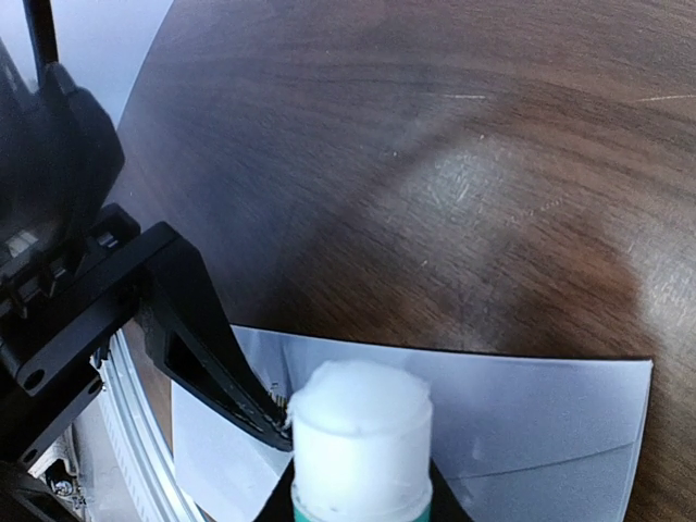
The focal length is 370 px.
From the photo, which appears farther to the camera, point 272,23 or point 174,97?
point 174,97

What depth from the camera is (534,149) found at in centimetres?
8.4

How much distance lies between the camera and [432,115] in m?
0.105

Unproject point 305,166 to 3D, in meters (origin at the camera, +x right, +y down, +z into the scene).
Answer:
(-0.019, -0.036, 0.139)

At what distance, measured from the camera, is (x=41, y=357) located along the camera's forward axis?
7.0 cm

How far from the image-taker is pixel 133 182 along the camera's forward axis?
30.6 centimetres

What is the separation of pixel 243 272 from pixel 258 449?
0.255 ft

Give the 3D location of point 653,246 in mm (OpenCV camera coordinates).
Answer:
(67, -3, 63)

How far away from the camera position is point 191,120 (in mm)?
226

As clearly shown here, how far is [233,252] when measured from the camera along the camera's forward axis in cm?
16.5

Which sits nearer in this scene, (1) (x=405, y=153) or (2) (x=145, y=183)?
(1) (x=405, y=153)

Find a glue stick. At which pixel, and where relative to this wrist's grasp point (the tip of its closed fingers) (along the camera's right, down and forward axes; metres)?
[359,424], offset (-0.001, -0.034, -0.050)

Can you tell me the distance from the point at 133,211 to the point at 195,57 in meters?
0.145

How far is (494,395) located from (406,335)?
30mm

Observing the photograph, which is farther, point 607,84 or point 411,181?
point 411,181

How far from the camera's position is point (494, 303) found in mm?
87

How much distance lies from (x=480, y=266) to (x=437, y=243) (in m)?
0.014

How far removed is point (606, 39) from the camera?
0.071m
